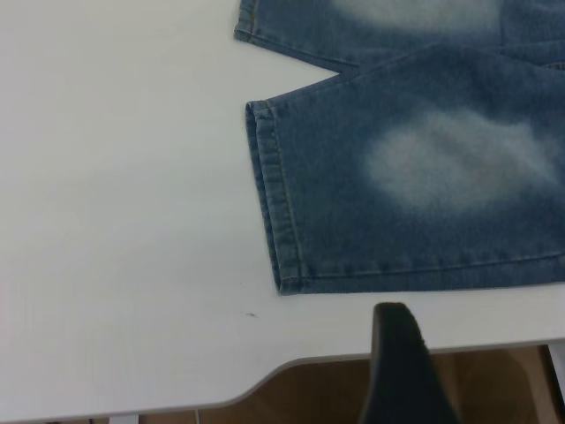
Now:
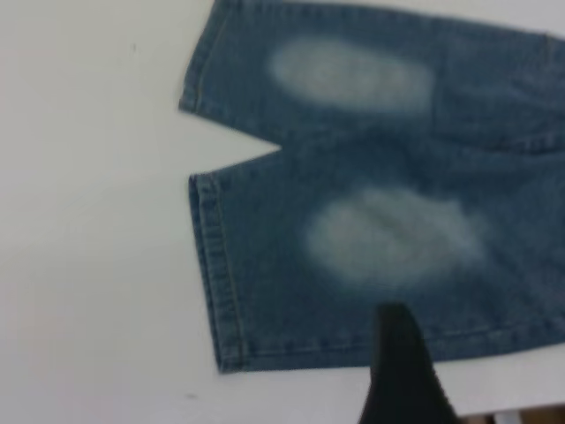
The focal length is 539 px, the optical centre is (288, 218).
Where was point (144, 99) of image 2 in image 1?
[200, 28]
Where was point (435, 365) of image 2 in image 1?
[502, 291]
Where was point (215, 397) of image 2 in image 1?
[276, 315]
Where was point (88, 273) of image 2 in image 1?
[152, 198]
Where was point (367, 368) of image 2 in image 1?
[429, 293]
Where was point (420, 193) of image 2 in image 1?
[487, 116]
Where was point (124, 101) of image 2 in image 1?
[181, 30]
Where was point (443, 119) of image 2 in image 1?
[513, 37]
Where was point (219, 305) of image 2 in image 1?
[278, 229]
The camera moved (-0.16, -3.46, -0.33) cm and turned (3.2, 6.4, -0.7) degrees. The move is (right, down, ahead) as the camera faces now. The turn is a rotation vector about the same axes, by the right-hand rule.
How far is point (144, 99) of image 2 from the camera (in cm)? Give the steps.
Match in image 1: (200, 28)
Lens distortion: small
With the camera's turn undone = (200, 28) rotated by (-3.2, -6.4, 0.7) degrees = (141, 56)
Shift in y = 56 - 99 = -43 px
Pixels from centre = 56 - 218 = -162 px
Depth = (focal length · move down - pixels from centre · move ahead) / shift = (539 · (-3.46) - (-162) · (-0.33)) / (-43) = (-1864.94 - 53.46) / (-43) = -1918.4 / (-43) = 44.6 cm
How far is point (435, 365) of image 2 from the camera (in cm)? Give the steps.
Match in image 1: (502, 291)
Lens distortion: small
With the camera's turn undone = (502, 291) rotated by (-3.2, -6.4, 0.7) degrees = (436, 321)
Shift in y = 321 - 365 = -44 px
Pixels from centre = 321 - 218 = 103 px
Depth = (focal length · move down - pixels from centre · move ahead) / shift = (539 · (-3.46) - 103 · (-0.33)) / (-44) = (-1864.94 - (-33.99)) / (-44) = -1830.95 / (-44) = 41.6 cm
